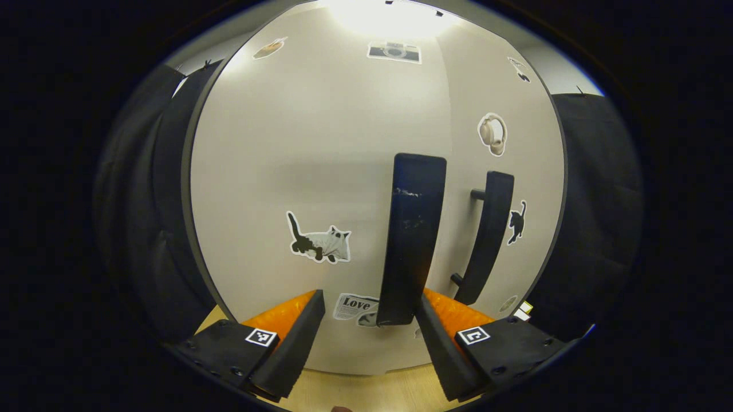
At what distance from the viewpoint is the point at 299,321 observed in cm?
9.1
